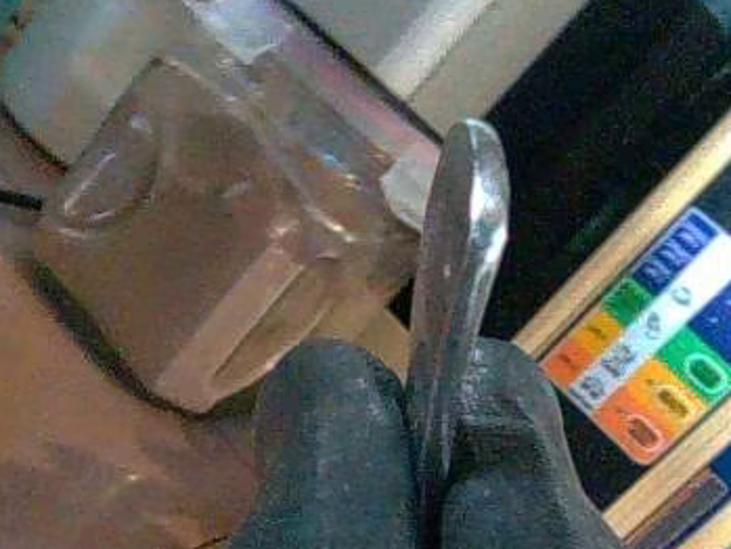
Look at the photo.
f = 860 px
> How far back from the lens is the surface at (x=633, y=539)? No need to be exact.
38 cm
> the surface at (x=273, y=133) further than 20 cm from cam
Return a boolean.
true
> What is the true 3D distance from the surface at (x=394, y=476) to the surface at (x=667, y=128)? No need to be exact.
35 cm
